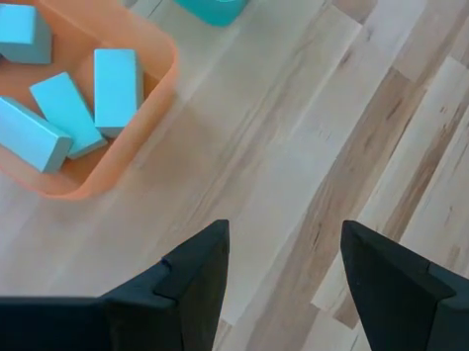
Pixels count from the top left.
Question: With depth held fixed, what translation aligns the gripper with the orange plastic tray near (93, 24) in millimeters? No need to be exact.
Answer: 146 mm to the left, then 87 mm up

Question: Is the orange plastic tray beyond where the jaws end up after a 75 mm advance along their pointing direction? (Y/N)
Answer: Y

